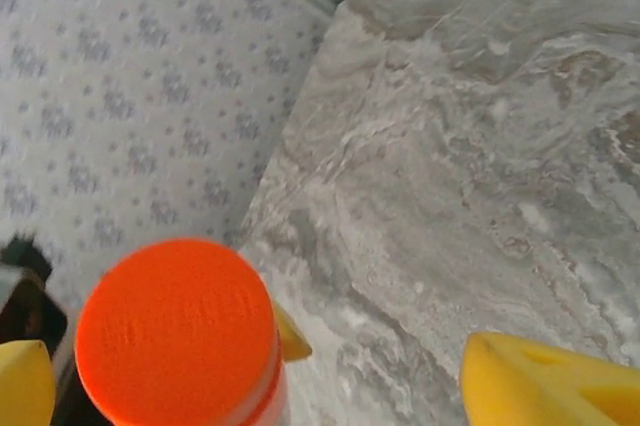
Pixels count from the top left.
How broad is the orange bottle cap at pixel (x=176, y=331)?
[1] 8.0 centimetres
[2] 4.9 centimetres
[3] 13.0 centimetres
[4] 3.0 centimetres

[2] 4.9 centimetres

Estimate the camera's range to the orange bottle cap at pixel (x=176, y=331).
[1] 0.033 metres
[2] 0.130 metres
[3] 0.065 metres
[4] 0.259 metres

[2] 0.130 metres

